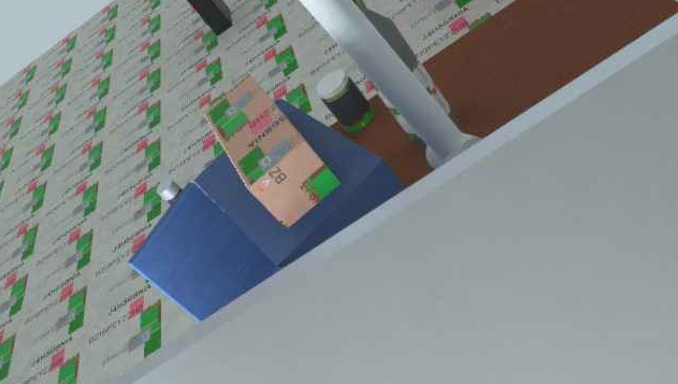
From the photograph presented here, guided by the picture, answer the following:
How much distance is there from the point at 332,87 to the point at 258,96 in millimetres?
570

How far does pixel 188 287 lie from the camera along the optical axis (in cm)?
105.1

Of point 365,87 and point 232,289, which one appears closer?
point 232,289

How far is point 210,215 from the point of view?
3.491 feet

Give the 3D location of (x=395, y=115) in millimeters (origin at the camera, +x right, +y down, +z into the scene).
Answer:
(96, -129, 1344)

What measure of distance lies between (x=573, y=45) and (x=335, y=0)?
1.888 feet

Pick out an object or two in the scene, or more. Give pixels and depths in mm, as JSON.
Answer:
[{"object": "jar", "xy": [345, 101], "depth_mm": 1507}, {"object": "box", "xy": [270, 152], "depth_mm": 837}]

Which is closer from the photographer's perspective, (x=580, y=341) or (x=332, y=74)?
(x=580, y=341)

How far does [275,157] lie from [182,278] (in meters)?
0.299

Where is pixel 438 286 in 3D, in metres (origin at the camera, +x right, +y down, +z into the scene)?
(0.085, 0.080, 0.674)

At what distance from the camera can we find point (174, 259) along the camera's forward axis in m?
1.034

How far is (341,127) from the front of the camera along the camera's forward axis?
5.262 ft

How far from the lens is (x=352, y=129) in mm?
1551

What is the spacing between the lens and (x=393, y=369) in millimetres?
723

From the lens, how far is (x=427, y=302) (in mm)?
682

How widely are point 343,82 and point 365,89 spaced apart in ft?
4.775

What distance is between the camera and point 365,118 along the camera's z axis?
1540 millimetres
